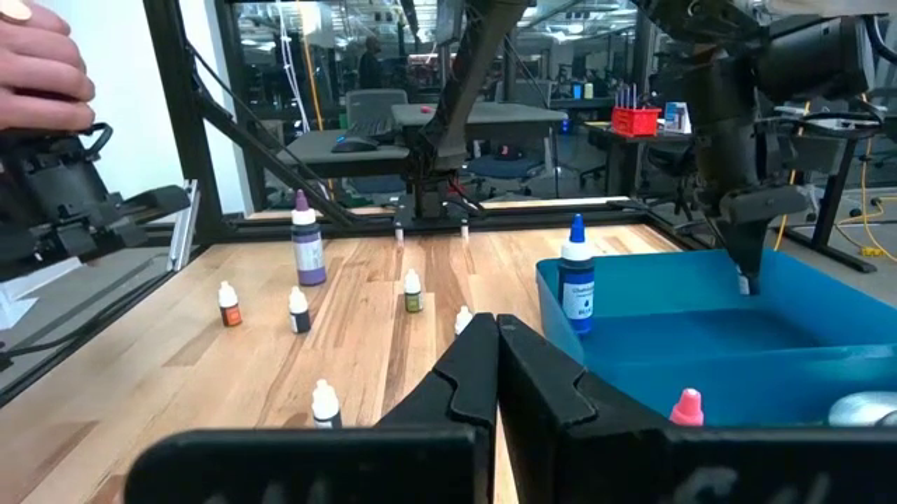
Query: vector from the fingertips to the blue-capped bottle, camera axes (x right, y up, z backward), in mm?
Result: 110, 6, -318
